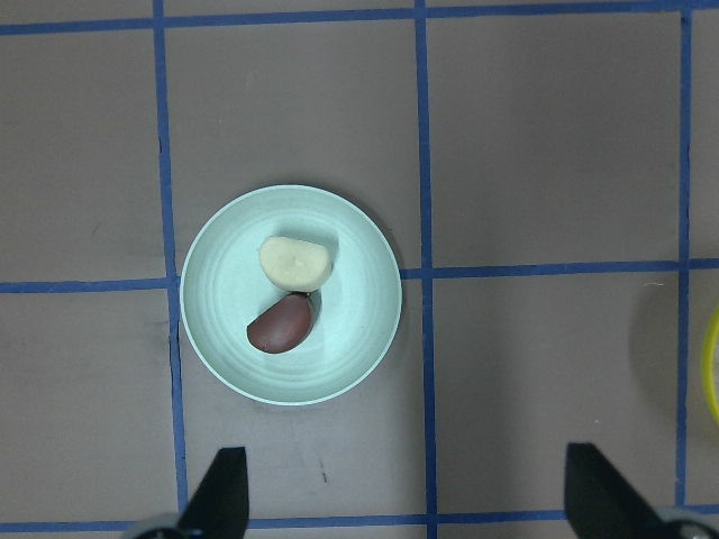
From the pale green plate located at 366,303 to the dark reddish-brown bun located at 280,323 it is 0.086 m.
From the lens, the point at 652,438 is about 0.500 m away.
The range from the camera to the point at 464,98 is 0.485 m.
The distance between the lens and the dark reddish-brown bun located at 280,323 is 0.451 m.
The pale cream bun located at 296,262 lies at roughly 0.449 m from the camera.
The distance of the pale cream bun located at 296,262 from the point at 235,106 is about 0.164 m.
The distance from the camera to the pale green plate located at 366,303 is 0.491 m.
From the viewpoint of this photo, the point at 595,294 is 0.493 m away.
